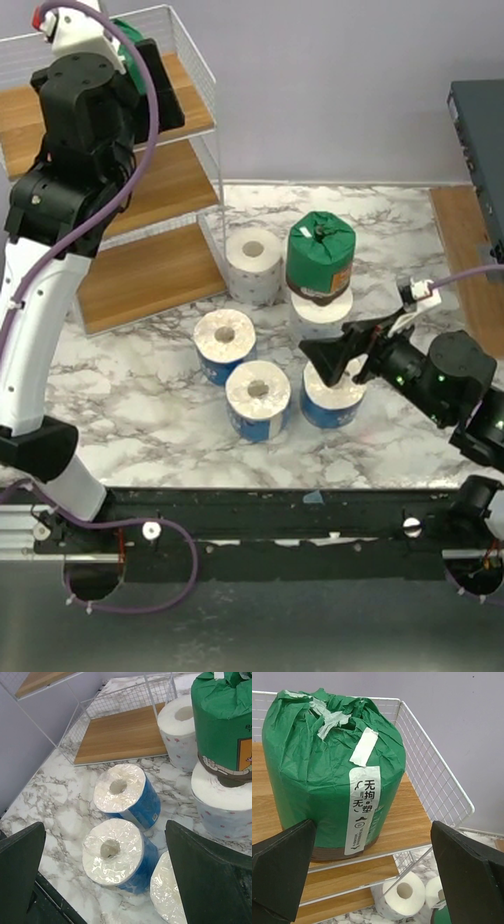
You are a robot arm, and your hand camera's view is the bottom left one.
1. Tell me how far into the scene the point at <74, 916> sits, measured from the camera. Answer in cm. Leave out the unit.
40.2
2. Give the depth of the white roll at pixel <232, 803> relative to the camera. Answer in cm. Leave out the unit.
27.6
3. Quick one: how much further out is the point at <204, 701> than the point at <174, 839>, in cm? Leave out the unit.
9.7
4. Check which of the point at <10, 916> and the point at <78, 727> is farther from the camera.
point at <78, 727>
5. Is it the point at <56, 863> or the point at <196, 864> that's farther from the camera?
point at <56, 863>
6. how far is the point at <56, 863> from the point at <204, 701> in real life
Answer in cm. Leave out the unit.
44.1
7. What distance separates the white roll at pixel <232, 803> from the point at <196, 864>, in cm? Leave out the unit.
21.1
